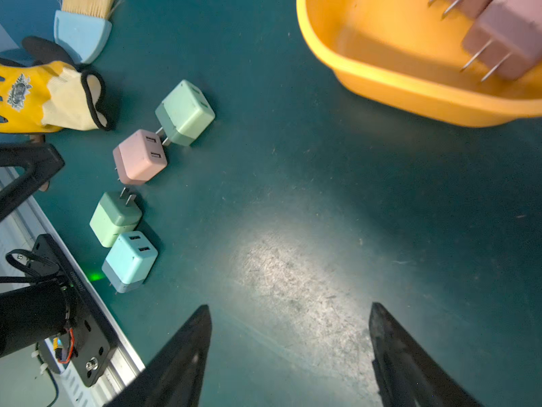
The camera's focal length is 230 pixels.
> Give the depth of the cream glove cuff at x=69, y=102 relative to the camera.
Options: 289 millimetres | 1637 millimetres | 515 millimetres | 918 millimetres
289 millimetres
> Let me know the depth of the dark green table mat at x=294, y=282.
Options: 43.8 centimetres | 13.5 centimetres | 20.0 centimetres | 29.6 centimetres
20.0 centimetres
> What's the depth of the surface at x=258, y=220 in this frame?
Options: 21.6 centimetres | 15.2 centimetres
21.6 centimetres
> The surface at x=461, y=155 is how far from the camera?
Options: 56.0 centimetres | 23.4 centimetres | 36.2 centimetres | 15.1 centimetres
15.1 centimetres
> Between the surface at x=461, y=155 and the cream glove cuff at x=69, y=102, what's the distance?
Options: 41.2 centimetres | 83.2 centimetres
41.2 centimetres
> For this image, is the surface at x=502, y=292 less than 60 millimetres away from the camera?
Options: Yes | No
No
